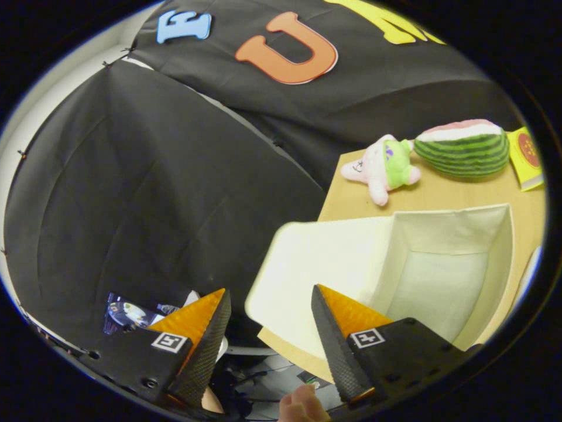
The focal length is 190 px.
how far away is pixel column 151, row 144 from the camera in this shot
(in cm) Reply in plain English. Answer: The z-distance from the camera to pixel column 151, row 144 is 62.0 cm.
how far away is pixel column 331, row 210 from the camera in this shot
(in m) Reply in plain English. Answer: Seen from the camera, pixel column 331, row 210 lies at a depth of 0.594 m.
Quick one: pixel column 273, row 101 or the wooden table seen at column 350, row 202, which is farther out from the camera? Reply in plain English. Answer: From the camera's viewpoint, the farther of the wooden table seen at column 350, row 202 and pixel column 273, row 101 is pixel column 273, row 101.
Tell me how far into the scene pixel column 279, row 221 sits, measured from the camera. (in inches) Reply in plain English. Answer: The camera is separated from pixel column 279, row 221 by 37.8 in.
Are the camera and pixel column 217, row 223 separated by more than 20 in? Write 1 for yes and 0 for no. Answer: 1
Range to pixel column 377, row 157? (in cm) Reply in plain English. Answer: Measured from the camera, pixel column 377, row 157 is 41.2 cm away.
